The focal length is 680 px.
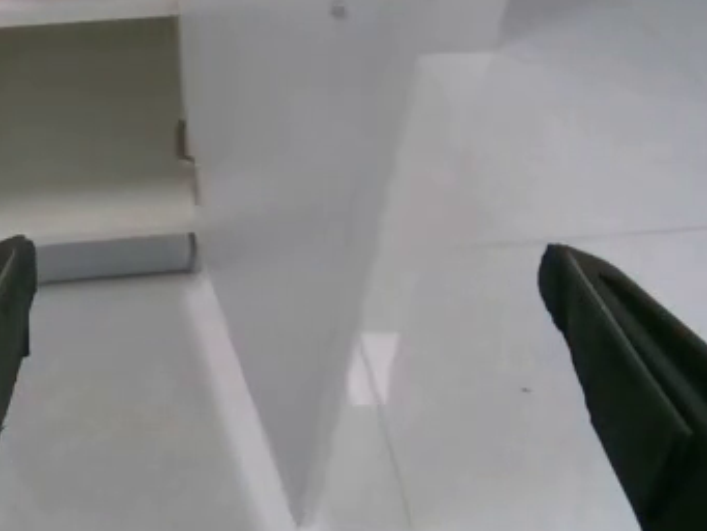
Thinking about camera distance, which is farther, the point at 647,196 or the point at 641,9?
the point at 641,9

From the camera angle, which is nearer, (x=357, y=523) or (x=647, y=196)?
(x=357, y=523)

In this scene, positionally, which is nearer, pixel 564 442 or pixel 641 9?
pixel 564 442

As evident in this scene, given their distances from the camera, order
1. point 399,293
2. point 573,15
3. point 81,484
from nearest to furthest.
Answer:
point 81,484
point 399,293
point 573,15

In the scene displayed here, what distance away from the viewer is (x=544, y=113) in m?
1.212

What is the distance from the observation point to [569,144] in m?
1.166

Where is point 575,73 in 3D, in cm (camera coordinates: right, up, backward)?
(39.1, 34.6, -129.7)

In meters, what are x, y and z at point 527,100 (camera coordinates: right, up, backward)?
(0.293, 0.284, -1.229)

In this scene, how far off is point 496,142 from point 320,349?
0.767m

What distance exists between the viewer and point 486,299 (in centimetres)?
93.3

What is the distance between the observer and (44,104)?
2.923ft

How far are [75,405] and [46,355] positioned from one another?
3.31 inches

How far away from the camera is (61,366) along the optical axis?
2.575ft

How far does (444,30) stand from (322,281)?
3.335 ft

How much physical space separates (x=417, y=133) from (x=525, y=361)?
44.3cm

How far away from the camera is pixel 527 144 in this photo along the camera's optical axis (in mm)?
1156

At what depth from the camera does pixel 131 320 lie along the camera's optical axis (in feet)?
2.759

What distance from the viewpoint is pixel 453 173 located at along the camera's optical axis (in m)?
1.093

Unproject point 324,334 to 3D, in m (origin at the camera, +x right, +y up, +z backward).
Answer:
(-0.021, -0.047, -0.459)

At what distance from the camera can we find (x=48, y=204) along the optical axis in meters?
0.783

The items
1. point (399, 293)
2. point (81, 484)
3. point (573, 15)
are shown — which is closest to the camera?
point (81, 484)

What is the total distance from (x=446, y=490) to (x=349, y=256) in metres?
0.456

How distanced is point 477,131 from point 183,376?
652mm
